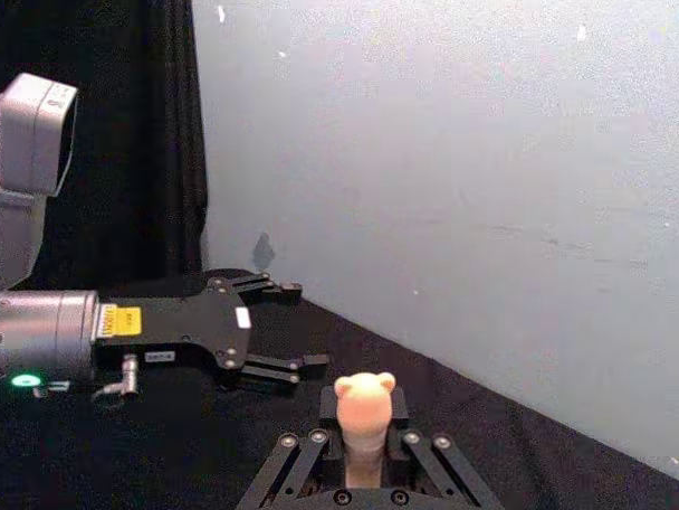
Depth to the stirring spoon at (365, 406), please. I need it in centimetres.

13.2 centimetres

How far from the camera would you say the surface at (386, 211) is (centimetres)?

56.6 centimetres

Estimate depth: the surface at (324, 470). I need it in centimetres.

12.8 centimetres

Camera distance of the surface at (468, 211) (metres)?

0.482 metres

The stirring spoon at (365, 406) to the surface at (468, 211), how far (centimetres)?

38.7 centimetres

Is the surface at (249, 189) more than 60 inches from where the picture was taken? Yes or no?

no

